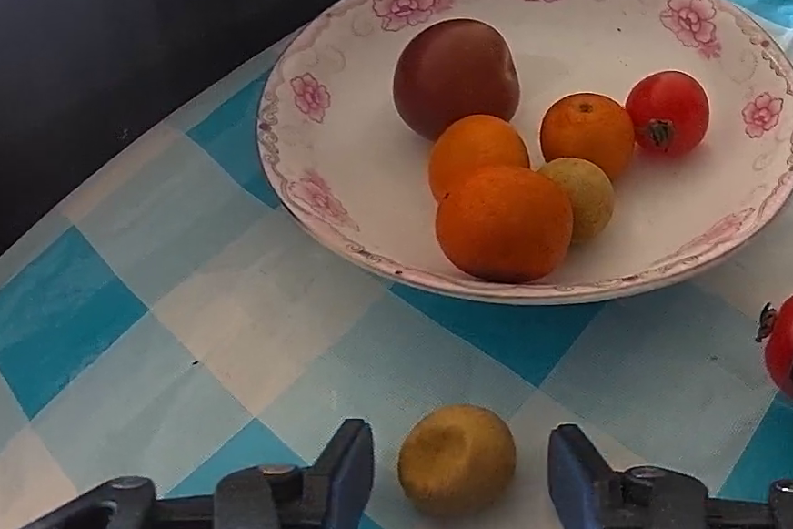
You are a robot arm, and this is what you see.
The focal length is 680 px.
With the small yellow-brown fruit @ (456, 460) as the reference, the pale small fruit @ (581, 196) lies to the right in the picture.
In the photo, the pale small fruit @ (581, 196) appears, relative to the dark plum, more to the right.
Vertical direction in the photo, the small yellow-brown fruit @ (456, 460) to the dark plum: up.
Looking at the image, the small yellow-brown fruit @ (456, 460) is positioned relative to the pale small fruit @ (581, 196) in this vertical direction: down.
